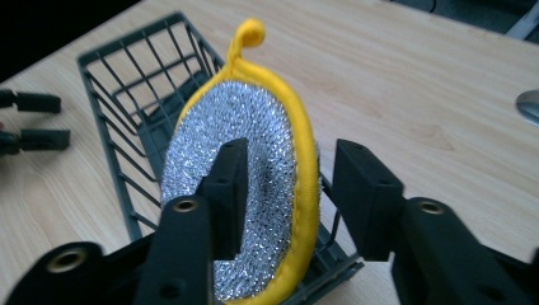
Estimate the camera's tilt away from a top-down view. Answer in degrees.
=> 34
